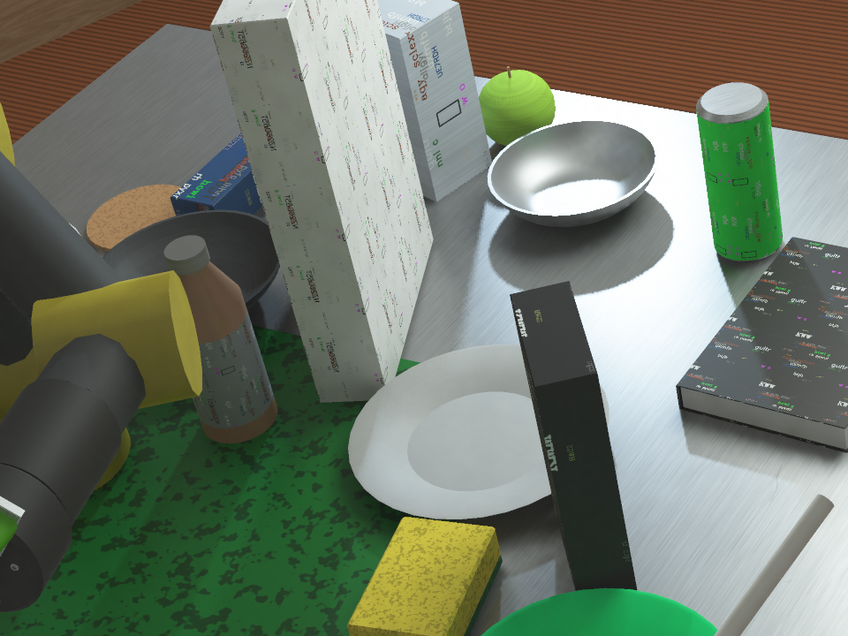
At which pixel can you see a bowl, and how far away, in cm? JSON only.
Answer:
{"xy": [573, 171], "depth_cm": 164.6}

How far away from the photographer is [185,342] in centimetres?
119.1

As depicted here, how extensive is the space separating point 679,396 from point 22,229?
0.471 metres

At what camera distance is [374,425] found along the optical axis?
4.633 feet

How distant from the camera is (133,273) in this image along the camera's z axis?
162.9 cm

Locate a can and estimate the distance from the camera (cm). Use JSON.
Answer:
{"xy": [739, 171], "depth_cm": 145.1}

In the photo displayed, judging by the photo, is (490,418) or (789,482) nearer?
(789,482)

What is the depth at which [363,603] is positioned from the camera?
1242 mm

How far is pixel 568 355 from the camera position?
1154 mm

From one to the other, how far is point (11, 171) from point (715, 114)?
51.2 centimetres

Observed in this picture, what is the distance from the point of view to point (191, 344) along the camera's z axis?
1208mm

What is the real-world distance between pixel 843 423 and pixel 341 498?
0.349 meters

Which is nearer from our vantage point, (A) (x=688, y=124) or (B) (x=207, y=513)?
(B) (x=207, y=513)

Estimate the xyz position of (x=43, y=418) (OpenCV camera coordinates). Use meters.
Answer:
(-0.213, 0.056, 1.099)

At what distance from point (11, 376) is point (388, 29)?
430 mm

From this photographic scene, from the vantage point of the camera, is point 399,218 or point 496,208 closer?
point 399,218

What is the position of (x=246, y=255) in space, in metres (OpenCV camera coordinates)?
(-0.147, -0.052, 1.624)

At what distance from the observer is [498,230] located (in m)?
1.606

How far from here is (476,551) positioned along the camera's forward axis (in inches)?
49.60
